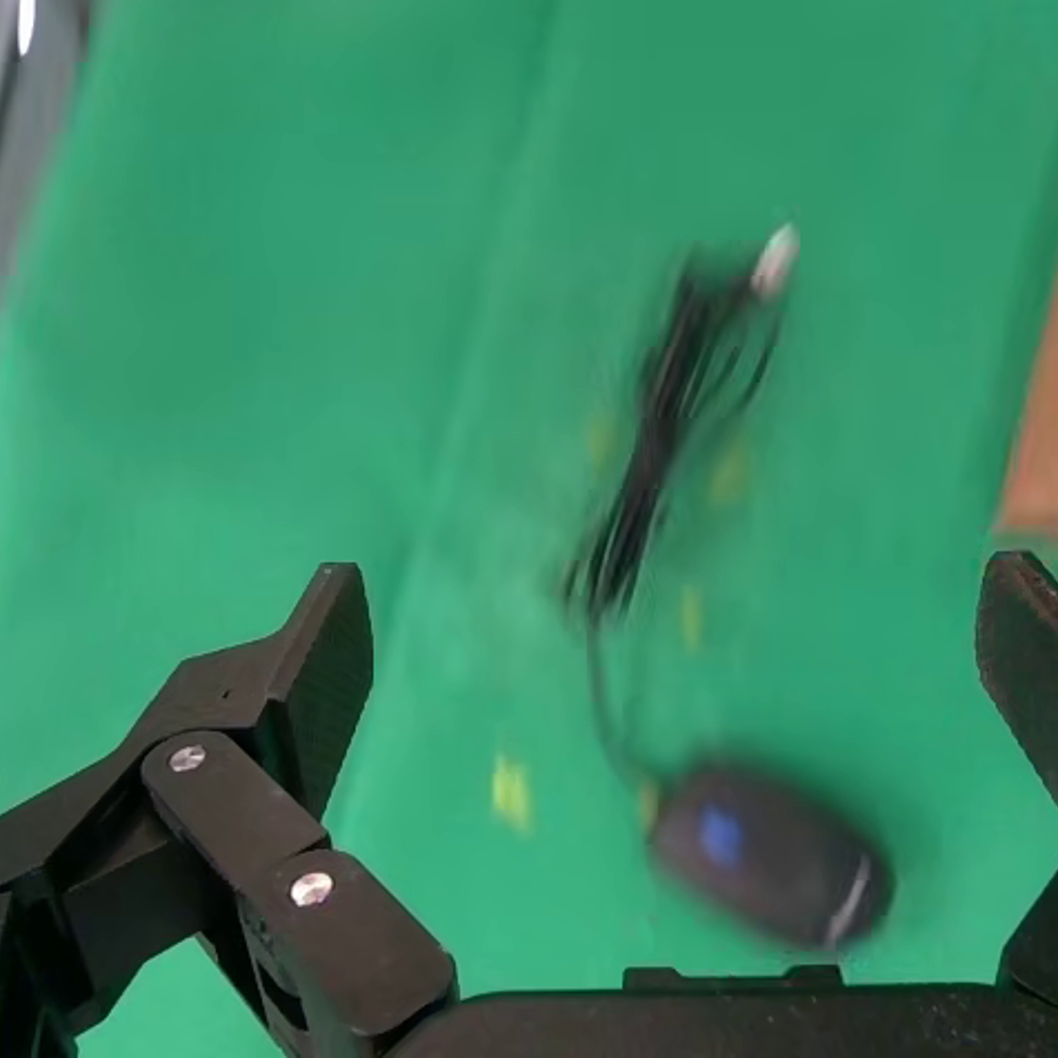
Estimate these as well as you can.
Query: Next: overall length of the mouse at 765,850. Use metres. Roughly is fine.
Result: 0.10m
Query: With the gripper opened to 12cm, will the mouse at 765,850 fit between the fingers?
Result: Yes
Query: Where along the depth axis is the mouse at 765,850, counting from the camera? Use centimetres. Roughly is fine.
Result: 38cm
